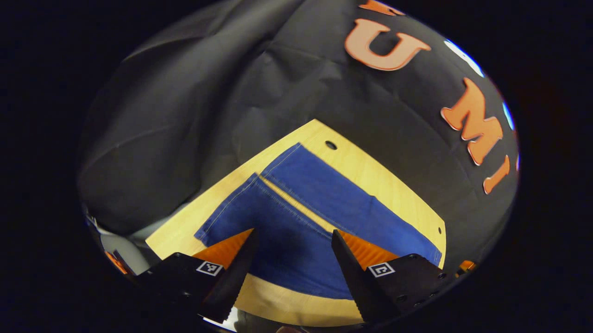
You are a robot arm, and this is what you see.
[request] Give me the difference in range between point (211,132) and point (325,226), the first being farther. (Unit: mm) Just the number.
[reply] 286
